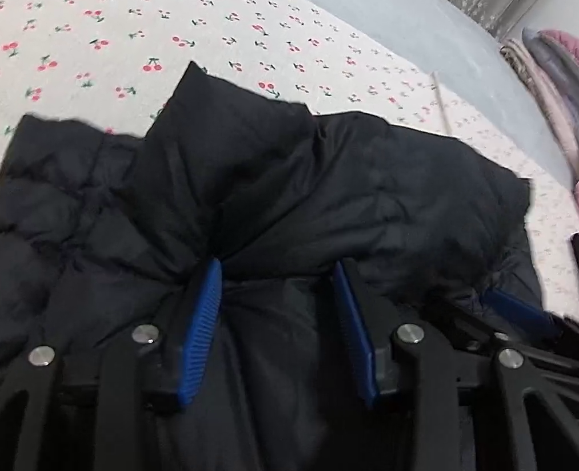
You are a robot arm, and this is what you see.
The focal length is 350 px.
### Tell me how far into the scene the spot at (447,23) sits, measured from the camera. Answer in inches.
29.6

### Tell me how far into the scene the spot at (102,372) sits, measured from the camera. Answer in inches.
2.5

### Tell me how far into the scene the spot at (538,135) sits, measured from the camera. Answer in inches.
26.5

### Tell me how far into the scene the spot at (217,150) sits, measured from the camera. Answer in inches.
4.9

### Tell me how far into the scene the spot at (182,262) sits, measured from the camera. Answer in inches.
5.2

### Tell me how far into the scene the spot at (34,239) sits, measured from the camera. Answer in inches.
4.5

